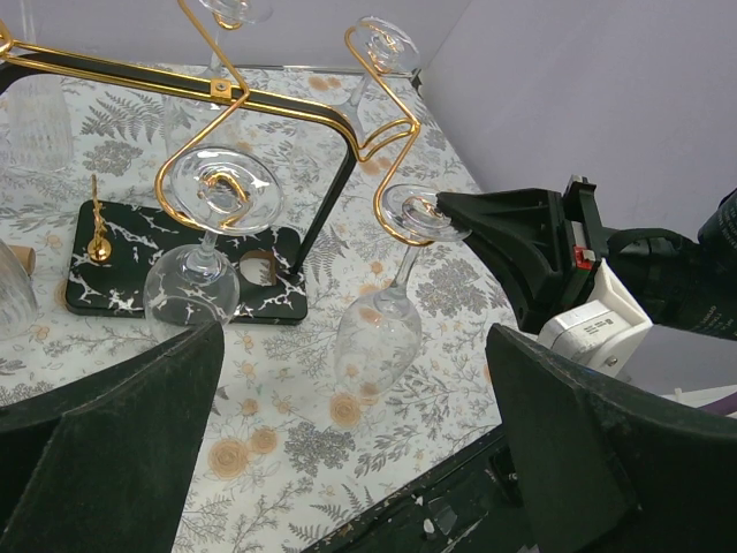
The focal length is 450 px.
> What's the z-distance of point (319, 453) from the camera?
510 mm.
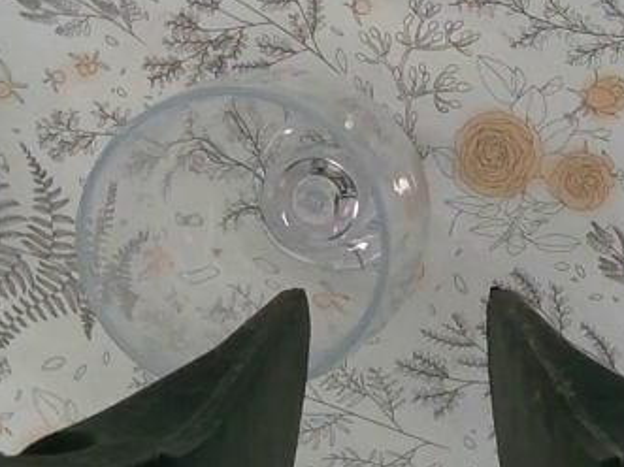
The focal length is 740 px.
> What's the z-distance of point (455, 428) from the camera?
347 mm.
